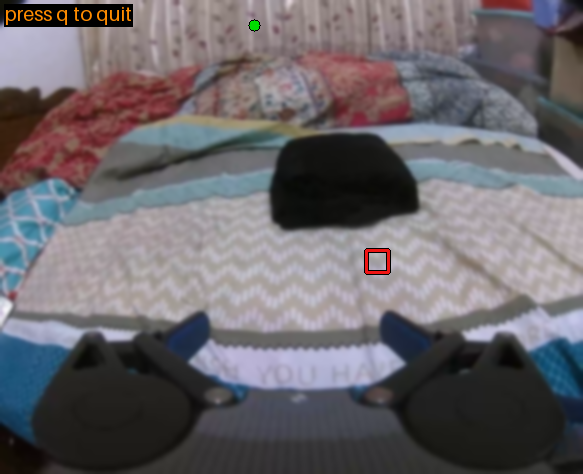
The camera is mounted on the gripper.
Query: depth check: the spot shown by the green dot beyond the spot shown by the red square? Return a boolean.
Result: True
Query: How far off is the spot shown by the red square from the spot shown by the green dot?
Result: 121.4 cm
